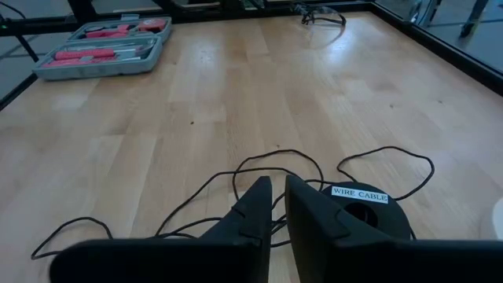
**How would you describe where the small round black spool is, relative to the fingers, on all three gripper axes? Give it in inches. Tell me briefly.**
Estimate: 3.0 inches to the right, 2.0 inches down and 1.9 inches forward.

